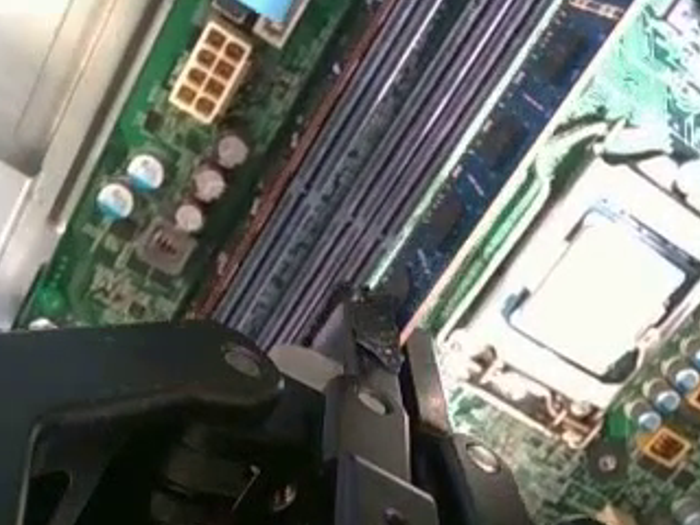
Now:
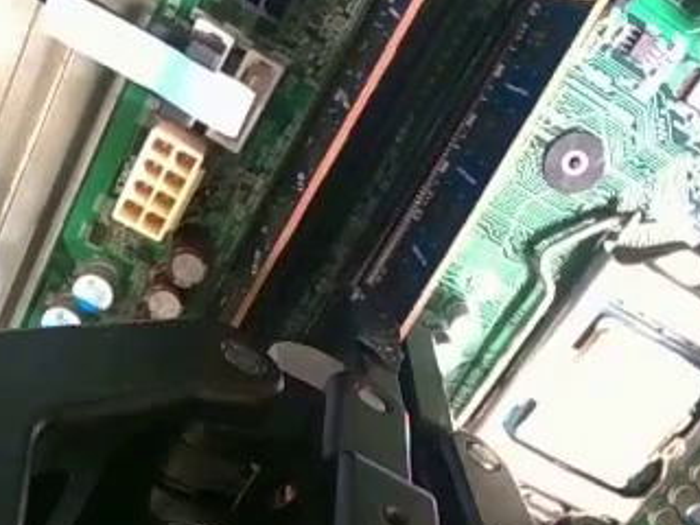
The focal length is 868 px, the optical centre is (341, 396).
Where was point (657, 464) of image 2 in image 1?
[633, 354]
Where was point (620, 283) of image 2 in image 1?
[606, 183]
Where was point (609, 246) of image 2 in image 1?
[597, 149]
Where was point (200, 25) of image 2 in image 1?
out of view
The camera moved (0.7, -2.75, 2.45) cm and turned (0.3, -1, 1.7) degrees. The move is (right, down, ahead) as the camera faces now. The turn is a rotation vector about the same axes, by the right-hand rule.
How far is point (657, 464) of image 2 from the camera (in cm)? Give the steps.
Same point in image 1: (633, 354)
Lens distortion: small
With the camera's turn undone = (633, 354) rotated by (-0.3, 1, -1.7) degrees = (649, 349)
Parallax in y = 349 - 464 = -115 px
Pixels from centre = 349 - 396 = -47 px
Depth = (focal length * move down - pixels from centre * move ahead) / parallax = (868 * (-2.75) - (-47) * 2.45) / (-115) = (-2387 - (-115.15)) / (-115) = -2271.85 / (-115) = 19.8 cm
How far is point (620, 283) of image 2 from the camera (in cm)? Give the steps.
Same point in image 1: (606, 183)
Lens distortion: small
With the camera's turn undone = (606, 183) rotated by (-0.3, 1, -1.7) degrees = (616, 179)
Parallax in y = 179 - 283 = -104 px
Pixels from centre = 179 - 396 = -217 px
Depth = (focal length * move down - pixels from centre * move ahead) / parallax = (868 * (-2.75) - (-217) * 2.45) / (-104) = (-2387 - (-531.65)) / (-104) = -1855.35 / (-104) = 17.8 cm
